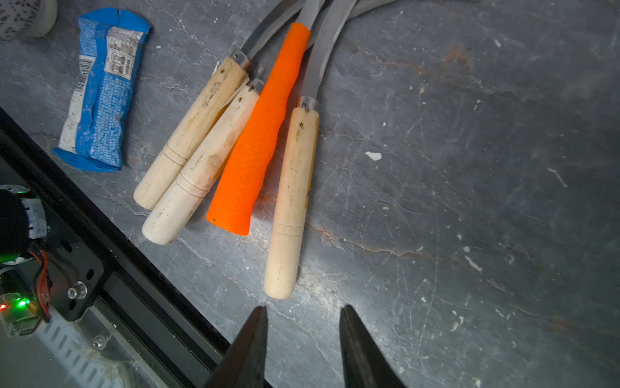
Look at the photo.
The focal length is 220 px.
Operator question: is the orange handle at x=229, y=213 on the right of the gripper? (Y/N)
N
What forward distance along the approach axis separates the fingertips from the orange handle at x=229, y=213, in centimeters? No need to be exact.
6 cm
